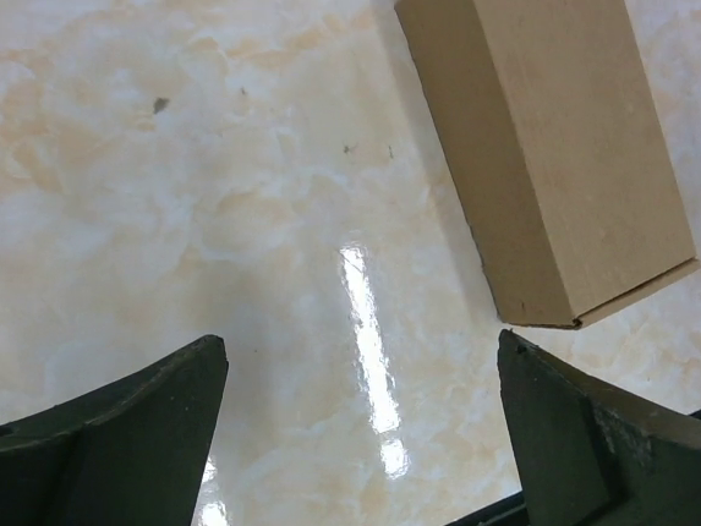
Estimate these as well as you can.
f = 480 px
How far in front of the tool tip does the box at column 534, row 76 sit along the gripper's axis, ignoring sideways offset? -> 12.7 cm
Before grasping the box, should you move the gripper right? -> yes
